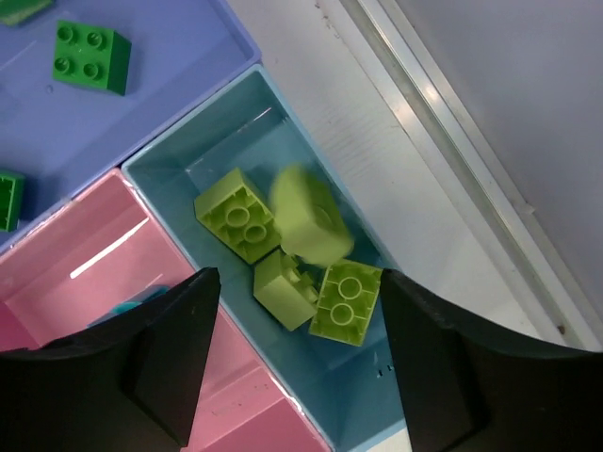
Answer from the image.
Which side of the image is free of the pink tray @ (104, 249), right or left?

right

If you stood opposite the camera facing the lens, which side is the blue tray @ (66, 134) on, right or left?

right

